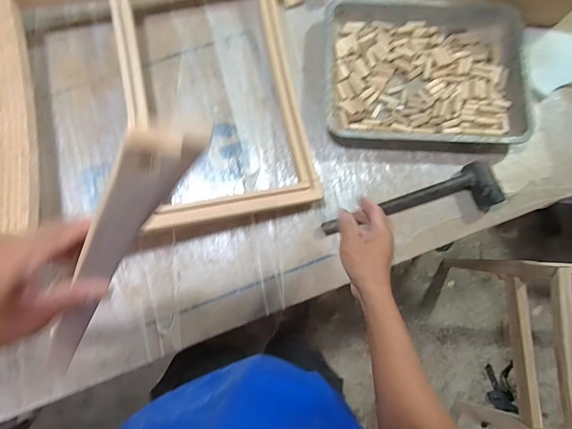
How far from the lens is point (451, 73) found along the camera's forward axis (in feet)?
2.254

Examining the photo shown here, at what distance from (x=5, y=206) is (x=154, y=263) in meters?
0.243

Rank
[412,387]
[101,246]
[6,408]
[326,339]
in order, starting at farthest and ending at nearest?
1. [326,339]
2. [6,408]
3. [412,387]
4. [101,246]

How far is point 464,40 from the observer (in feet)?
2.300

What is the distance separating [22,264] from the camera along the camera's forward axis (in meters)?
0.277

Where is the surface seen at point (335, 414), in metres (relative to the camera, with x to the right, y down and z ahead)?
(0.048, 0.195, 0.343)

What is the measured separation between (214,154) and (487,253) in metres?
1.232

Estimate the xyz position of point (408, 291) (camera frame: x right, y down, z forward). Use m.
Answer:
(0.489, 0.308, 1.402)

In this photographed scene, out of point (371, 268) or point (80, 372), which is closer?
point (371, 268)

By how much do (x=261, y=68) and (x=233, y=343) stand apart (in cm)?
99.3

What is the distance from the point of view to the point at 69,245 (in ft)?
0.991

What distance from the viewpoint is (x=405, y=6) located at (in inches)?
27.27

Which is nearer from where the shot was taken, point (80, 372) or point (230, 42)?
point (80, 372)

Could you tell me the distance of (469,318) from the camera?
1.370m

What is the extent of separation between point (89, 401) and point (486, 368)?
59.91 inches

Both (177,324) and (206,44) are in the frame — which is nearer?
(177,324)

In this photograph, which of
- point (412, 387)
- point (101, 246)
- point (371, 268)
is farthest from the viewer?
point (371, 268)

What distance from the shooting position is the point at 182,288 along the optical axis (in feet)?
2.044

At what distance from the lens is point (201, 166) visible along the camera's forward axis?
0.656 meters

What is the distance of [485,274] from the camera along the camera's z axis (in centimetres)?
136.8

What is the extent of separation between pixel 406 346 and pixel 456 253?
3.692ft

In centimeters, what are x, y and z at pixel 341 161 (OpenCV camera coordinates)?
(10.6, -10.2, 66.3)

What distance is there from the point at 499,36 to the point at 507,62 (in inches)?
2.67
